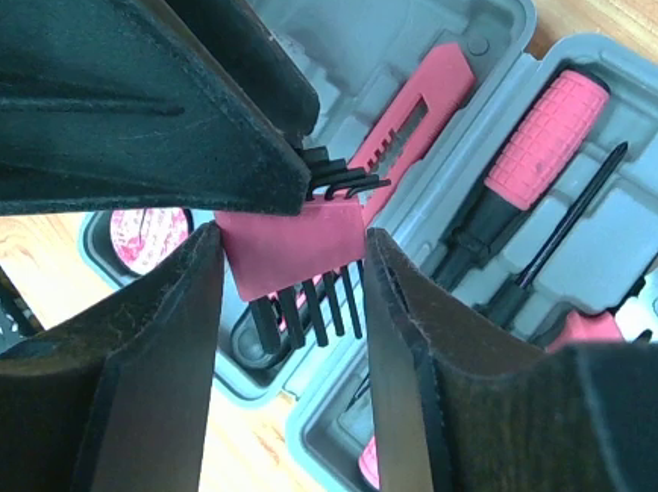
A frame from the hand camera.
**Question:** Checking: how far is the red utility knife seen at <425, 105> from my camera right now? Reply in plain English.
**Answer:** The red utility knife seen at <425, 105> appears at a camera distance of 24.2 cm.

